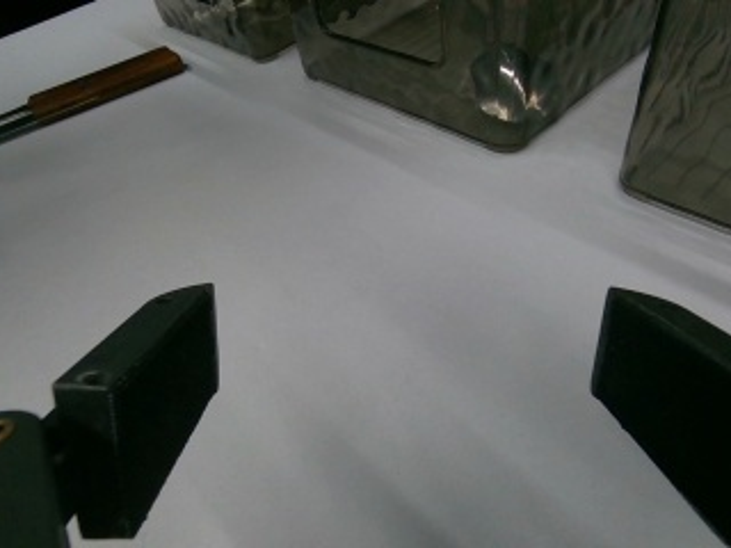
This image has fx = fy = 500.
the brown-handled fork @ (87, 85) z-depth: 32 cm
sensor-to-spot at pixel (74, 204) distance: 24 cm
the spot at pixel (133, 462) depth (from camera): 7 cm
